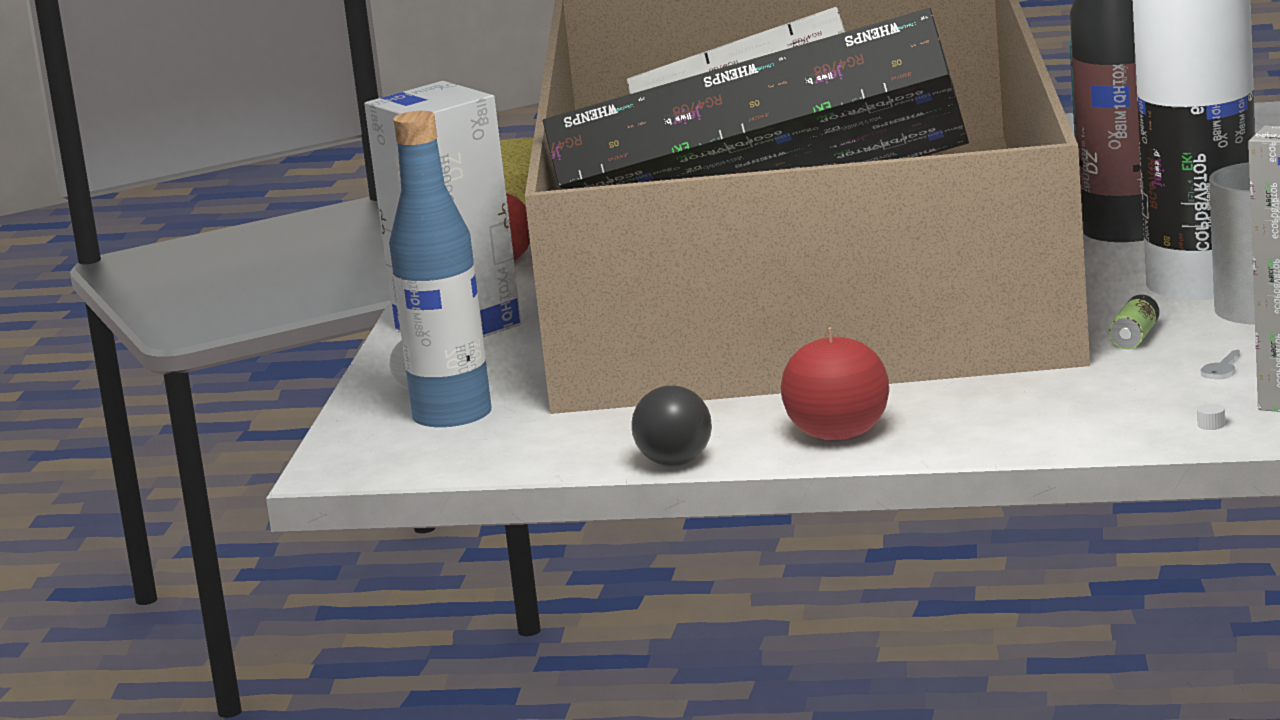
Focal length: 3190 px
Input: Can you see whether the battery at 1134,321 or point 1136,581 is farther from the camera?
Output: point 1136,581
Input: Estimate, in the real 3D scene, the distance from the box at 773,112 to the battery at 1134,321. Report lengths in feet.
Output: 1.0
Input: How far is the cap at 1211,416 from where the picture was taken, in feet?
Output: 7.2
